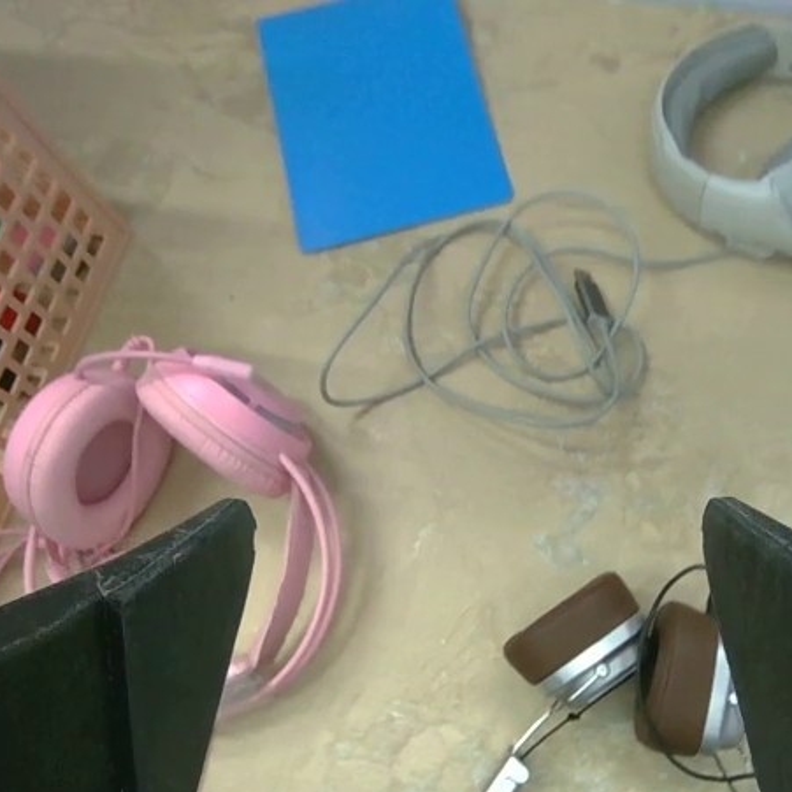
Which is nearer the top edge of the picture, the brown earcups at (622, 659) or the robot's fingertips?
The robot's fingertips.
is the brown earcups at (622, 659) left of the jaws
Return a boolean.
False
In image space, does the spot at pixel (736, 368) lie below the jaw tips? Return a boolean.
False.
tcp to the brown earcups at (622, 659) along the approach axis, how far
Roughly 67 mm.
